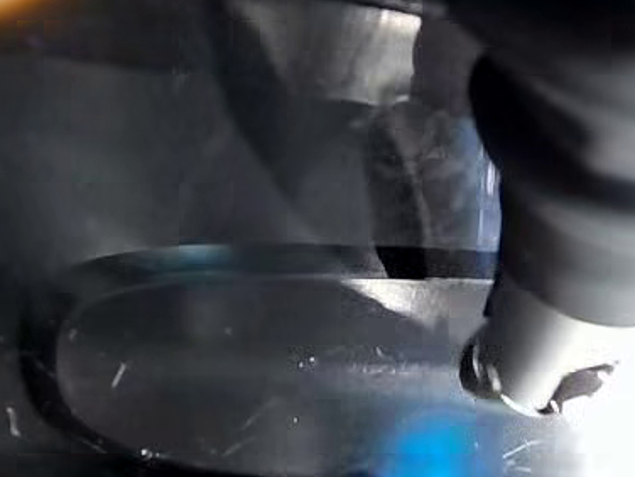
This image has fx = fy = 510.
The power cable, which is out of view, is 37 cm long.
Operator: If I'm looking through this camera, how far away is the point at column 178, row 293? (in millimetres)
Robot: 122
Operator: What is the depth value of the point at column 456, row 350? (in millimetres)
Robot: 119
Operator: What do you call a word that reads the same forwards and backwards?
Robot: A palindrome
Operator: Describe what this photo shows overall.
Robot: It is a blurry close-up of dark, shiny surfaces, with a rounded dark outline curving around a grey area in the lower part. On the right is a dark cylindrical part with a paler lower end, next to a very bright white patch. There is also a blurry blue spot near the bottom.
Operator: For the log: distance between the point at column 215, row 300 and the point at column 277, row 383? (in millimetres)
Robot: 26
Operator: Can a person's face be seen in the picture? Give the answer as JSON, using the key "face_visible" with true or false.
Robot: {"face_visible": false}
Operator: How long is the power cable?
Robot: The power cable is 37 cm long.
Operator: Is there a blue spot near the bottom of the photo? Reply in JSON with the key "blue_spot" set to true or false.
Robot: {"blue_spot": true}
